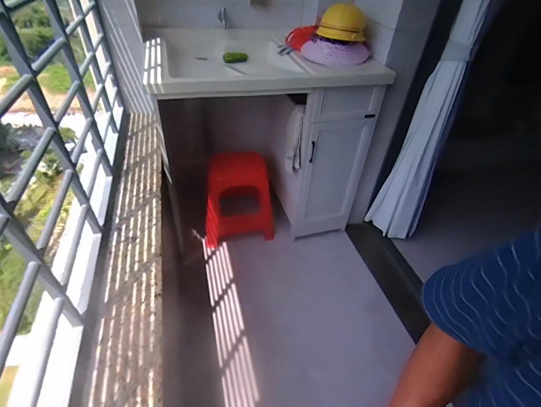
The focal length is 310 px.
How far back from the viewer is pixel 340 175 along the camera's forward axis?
5.145ft

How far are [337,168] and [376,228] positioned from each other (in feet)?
1.767

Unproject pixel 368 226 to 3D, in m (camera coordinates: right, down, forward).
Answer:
(0.582, 0.137, 1.835)

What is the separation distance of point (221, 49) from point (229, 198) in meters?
0.755

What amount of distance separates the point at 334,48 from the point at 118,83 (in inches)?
39.01

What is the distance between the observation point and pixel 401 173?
67.46 inches

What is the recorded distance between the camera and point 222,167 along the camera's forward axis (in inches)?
61.67

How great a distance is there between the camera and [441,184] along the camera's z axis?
186.5 centimetres

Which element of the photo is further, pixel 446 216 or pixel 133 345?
pixel 446 216

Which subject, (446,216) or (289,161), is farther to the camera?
(446,216)

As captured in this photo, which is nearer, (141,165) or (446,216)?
(141,165)

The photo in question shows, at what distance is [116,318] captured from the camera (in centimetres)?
76.5

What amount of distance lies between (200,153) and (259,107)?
52.7 cm

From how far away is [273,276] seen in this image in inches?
68.41

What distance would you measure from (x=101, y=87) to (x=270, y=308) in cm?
129.9

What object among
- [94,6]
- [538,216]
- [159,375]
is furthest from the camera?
[538,216]

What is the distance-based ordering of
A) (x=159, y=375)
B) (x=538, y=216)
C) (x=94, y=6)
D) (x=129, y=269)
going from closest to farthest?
(x=159, y=375)
(x=129, y=269)
(x=94, y=6)
(x=538, y=216)

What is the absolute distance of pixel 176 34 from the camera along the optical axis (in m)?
1.473

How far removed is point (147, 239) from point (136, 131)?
701mm

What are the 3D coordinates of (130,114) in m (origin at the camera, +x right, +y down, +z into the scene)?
(-0.687, -0.438, 1.511)

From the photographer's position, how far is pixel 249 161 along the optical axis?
5.434 ft

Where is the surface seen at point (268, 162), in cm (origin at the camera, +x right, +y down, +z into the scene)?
(-1.5, -26.6, 198.2)

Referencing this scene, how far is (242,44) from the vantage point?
157.9cm
